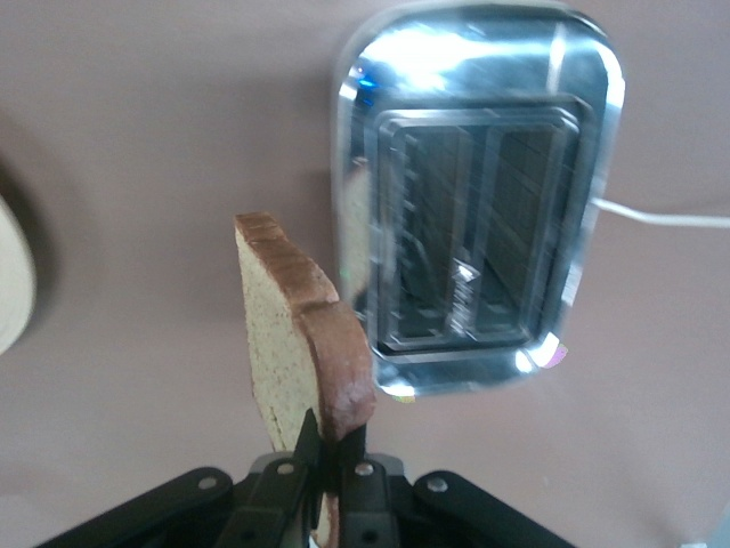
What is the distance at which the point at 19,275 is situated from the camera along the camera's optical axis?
15.27 inches

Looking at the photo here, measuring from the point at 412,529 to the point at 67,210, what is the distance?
1.476 ft

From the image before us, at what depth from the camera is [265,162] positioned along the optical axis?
414 millimetres

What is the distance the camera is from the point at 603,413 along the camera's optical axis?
0.623 meters

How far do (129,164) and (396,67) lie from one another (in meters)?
0.299

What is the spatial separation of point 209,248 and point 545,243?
32.4 cm

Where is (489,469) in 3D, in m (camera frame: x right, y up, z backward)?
(0.184, -0.292, -0.660)

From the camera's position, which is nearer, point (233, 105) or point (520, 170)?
point (520, 170)

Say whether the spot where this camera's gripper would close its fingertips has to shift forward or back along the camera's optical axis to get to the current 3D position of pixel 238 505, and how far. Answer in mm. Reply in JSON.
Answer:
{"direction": "back", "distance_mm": 55}

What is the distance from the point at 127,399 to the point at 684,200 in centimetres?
67.9

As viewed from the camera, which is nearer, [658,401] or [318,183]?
[318,183]

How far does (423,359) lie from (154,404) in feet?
1.301

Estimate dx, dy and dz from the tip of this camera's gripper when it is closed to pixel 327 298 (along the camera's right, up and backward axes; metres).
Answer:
(-0.004, 0.051, -0.005)

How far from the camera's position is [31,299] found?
41.9cm

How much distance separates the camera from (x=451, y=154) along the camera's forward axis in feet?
0.805

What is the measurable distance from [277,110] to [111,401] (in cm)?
40.7

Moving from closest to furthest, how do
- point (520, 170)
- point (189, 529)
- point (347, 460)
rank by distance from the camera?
1. point (189, 529)
2. point (347, 460)
3. point (520, 170)

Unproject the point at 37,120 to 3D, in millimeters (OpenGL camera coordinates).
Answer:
(-287, 135, -379)

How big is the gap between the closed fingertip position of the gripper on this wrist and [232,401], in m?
0.430

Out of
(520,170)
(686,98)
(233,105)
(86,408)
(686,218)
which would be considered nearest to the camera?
(520,170)

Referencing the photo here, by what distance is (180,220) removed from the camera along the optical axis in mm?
434

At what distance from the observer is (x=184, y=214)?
431 millimetres

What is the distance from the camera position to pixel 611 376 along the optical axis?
0.588 m

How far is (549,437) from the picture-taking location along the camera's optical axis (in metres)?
0.637

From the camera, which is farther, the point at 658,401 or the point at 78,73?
the point at 658,401

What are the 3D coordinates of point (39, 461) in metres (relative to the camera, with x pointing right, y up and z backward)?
(-0.430, -0.243, -0.572)

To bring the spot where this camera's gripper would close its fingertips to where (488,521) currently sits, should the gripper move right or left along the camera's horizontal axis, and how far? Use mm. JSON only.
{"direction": "right", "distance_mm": 37}
